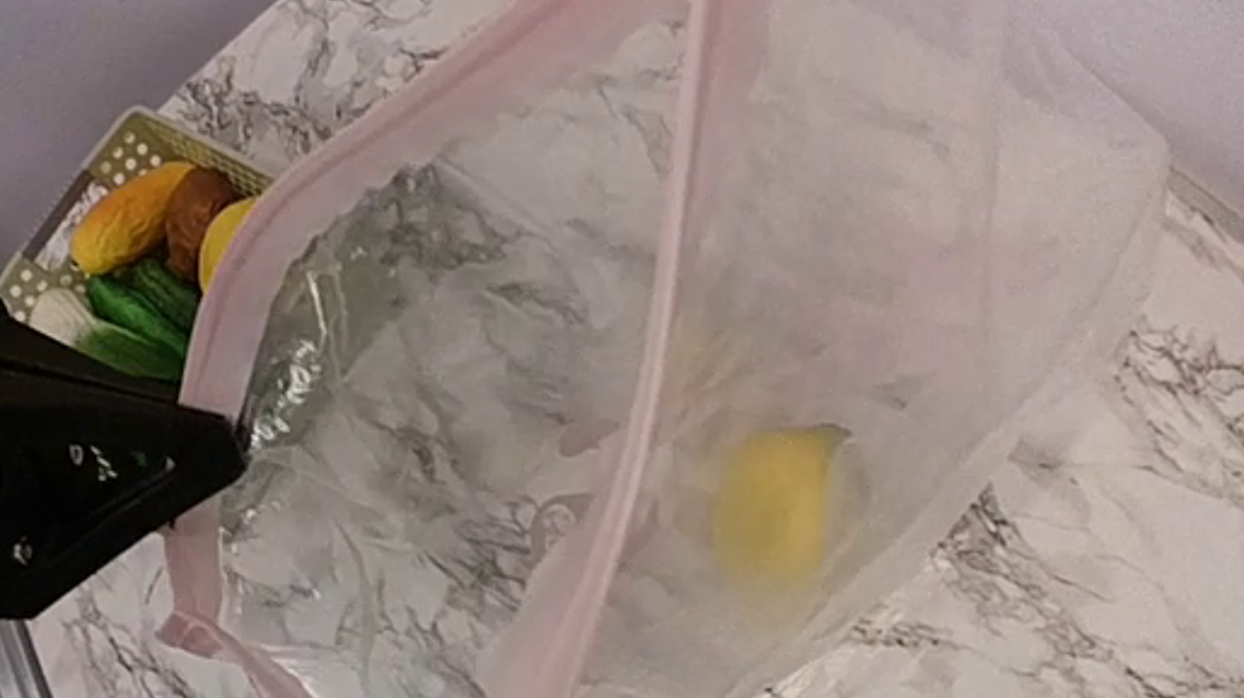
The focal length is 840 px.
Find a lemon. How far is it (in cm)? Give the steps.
Location: (774, 496)
Endpoints: (759, 577), (787, 430)
Apparent size = sqrt((787 - 759)^2 + (577 - 430)^2) = 150 px
True size ≈ 6.2 cm
Depth = focal length * true size / apparent size = 840 * 6.2 / 150 = 34.7 cm
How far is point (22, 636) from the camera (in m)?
0.500
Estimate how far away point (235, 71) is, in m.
0.682
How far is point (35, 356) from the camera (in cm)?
18.1
